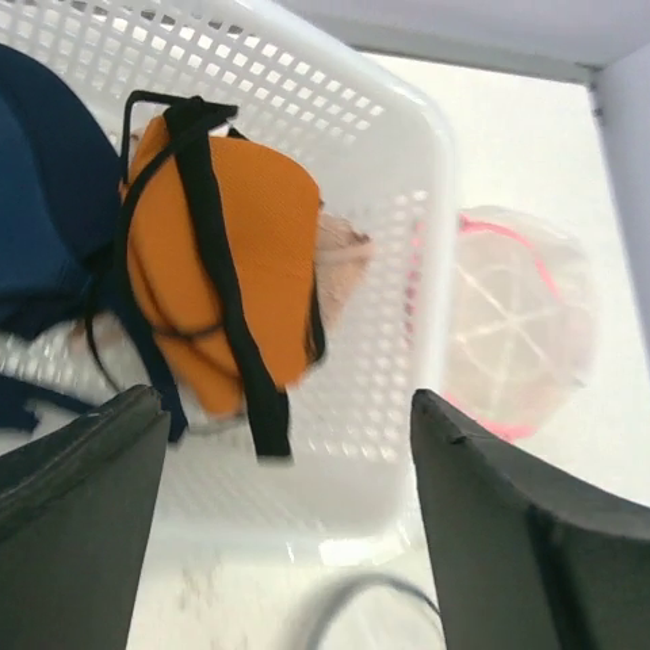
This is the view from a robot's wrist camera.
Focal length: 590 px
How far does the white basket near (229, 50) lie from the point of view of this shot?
31.7 centimetres.
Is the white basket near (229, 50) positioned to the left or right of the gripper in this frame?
Left.
